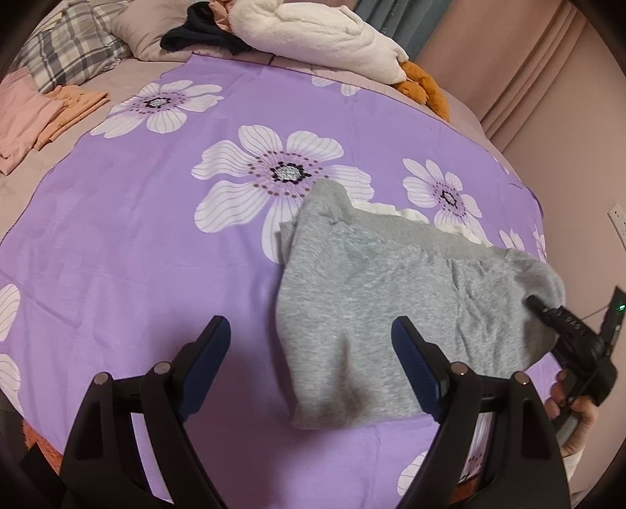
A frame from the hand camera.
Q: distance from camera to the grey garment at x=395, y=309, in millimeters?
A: Roughly 206 millimeters from the viewpoint.
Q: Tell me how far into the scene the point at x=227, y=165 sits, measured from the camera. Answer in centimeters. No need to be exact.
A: I'd say 26 centimeters.
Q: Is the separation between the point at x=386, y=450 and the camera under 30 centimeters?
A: yes
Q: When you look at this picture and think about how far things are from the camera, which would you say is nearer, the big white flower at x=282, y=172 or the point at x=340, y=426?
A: That would be the point at x=340, y=426.
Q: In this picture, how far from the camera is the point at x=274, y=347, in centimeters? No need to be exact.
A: 17 centimeters or so.
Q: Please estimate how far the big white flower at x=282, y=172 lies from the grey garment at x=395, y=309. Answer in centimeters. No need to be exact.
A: About 21 centimeters apart.
